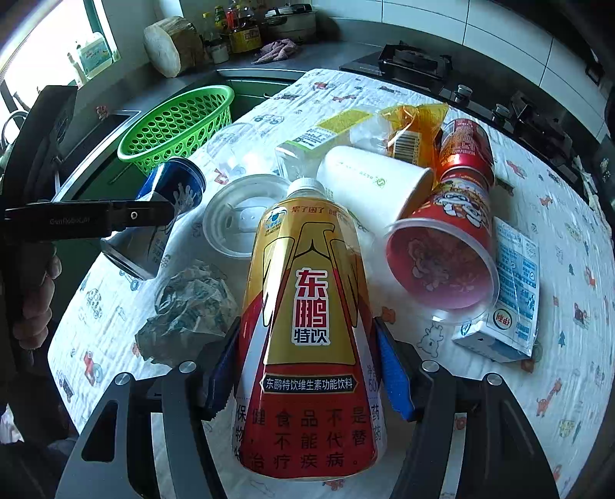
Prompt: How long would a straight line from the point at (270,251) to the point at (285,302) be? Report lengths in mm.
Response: Straight line: 29 mm.

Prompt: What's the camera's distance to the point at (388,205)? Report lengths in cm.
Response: I'd estimate 15.3 cm.

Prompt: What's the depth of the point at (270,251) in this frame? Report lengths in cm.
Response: Somewhere near 11.2 cm.

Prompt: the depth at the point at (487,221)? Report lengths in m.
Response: Roughly 0.127 m from the viewpoint.

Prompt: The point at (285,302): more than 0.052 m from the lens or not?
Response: Yes.

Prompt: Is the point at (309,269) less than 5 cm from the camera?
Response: No.

